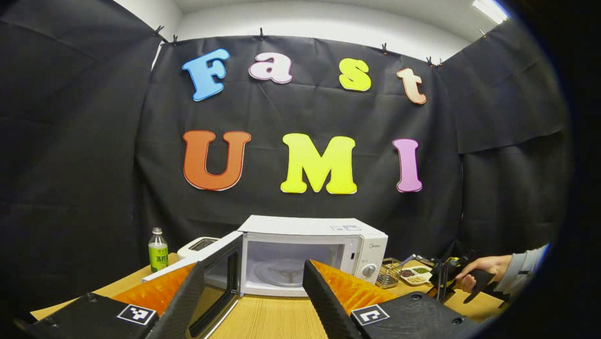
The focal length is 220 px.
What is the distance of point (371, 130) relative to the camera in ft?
3.236

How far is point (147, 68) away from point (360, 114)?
1.126m

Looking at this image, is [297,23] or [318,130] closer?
[318,130]

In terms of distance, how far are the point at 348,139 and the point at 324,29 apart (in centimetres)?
88.2

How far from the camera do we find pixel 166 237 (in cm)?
77.2

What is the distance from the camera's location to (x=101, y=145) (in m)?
0.561

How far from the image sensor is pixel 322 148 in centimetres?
94.8

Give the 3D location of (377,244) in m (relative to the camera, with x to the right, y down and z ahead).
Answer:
(0.209, 0.216, 0.494)

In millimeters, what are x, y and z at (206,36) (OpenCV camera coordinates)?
(-536, -963, 980)

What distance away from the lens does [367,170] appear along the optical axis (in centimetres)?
94.5

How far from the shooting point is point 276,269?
2.052ft

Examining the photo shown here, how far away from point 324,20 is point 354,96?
2.447 feet

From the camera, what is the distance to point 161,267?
0.458 meters

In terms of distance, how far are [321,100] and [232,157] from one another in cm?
53.1

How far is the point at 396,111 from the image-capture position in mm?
1004

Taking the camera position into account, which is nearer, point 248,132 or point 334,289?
point 334,289

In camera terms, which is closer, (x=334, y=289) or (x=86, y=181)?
(x=334, y=289)

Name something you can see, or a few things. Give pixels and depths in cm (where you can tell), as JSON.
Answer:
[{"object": "white microwave", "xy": [315, 240], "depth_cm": 50.0}, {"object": "green bottle", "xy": [158, 250], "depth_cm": 45.9}, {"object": "toaster", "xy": [196, 245]}]
